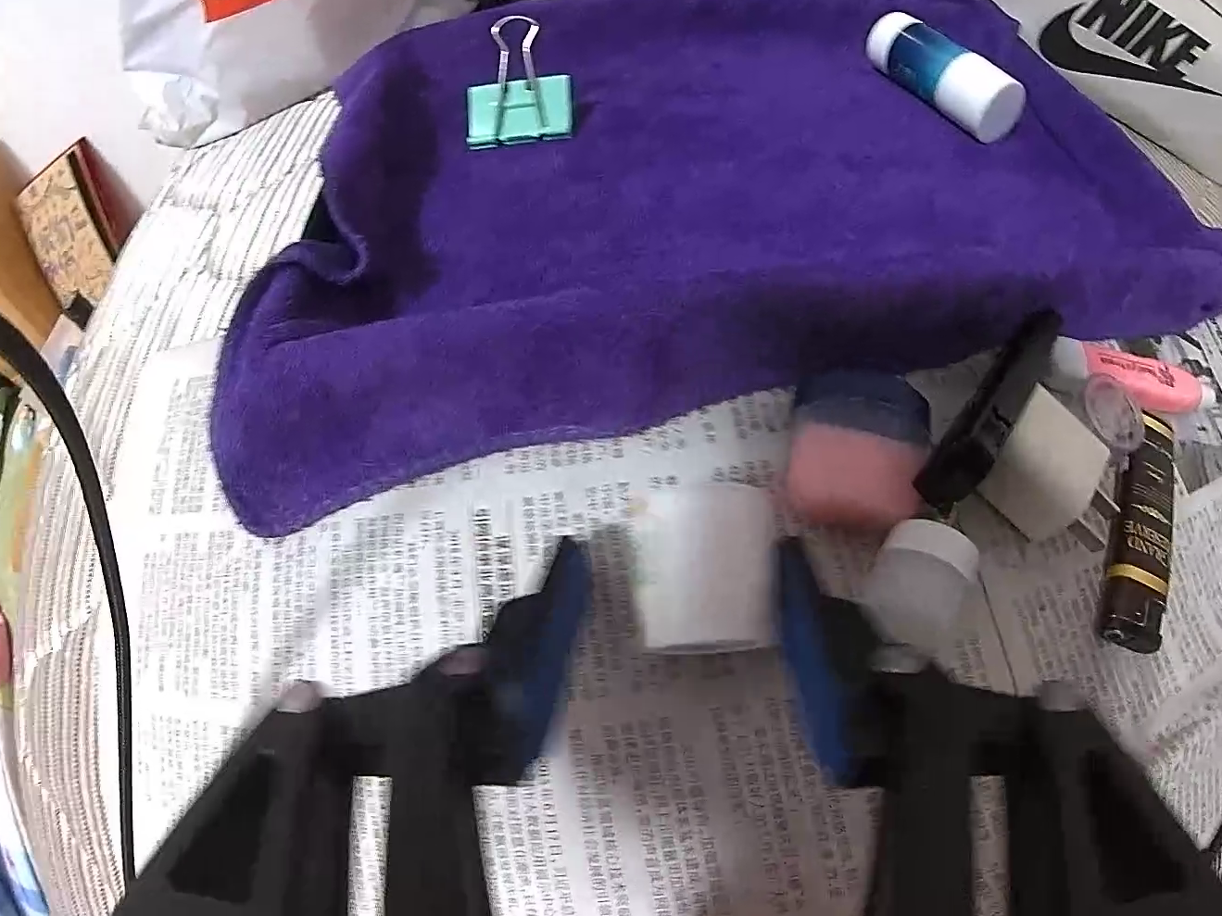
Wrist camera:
With x increasing rightward in the image, would sorting the list [the white block at pixel (708, 568), the mint binder clip] by ascending x leave it unchanged? Answer: No
To nest the white block at pixel (708, 568) onto the mint binder clip, which horizontal direction must the white block at pixel (708, 568) move as the camera sees it: left or right? Answer: Left
